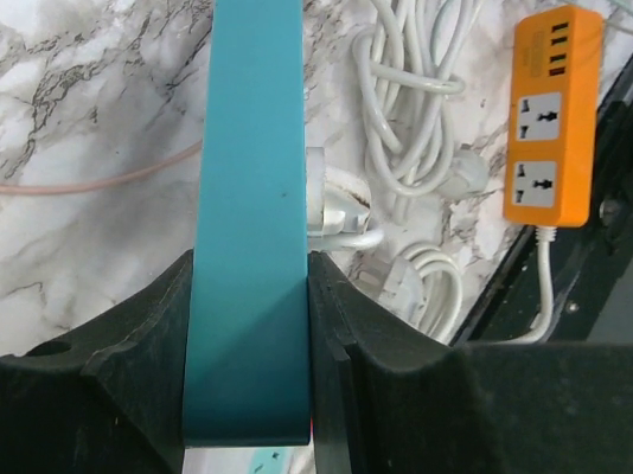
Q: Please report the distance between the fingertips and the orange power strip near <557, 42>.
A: 30.8 cm
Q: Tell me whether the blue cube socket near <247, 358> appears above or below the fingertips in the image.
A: Below
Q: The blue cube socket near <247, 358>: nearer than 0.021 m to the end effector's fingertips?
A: No
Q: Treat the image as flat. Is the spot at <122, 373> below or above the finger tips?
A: Below
